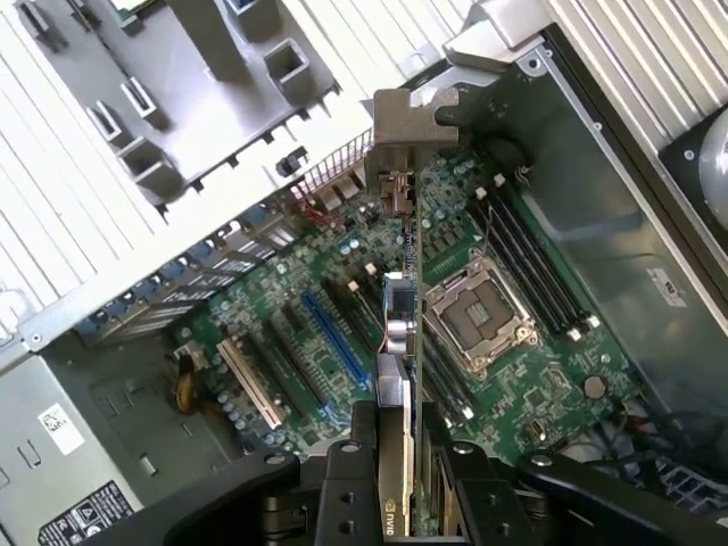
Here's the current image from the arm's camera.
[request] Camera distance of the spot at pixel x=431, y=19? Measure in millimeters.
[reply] About 419 mm from the camera.
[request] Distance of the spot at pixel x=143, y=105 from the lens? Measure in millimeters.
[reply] The depth is 382 mm.
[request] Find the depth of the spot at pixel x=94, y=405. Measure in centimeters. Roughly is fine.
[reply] Somewhere near 26 cm.
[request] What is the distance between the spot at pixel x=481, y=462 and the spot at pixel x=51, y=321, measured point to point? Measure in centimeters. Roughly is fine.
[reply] Around 24 cm, point to point.
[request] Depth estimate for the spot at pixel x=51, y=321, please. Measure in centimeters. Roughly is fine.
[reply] Around 24 cm.
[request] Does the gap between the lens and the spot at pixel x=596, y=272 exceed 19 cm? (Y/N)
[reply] Y
